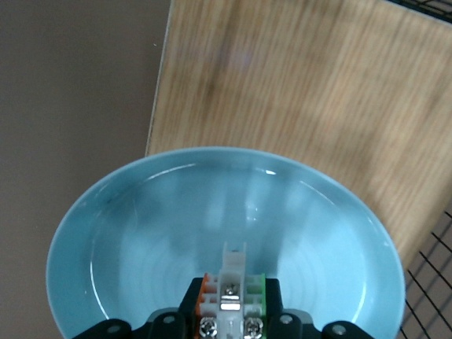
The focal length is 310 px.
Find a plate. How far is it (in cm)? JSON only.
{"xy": [152, 226], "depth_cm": 14.8}
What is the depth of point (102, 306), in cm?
16.0
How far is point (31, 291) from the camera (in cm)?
38.2
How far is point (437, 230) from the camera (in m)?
0.335
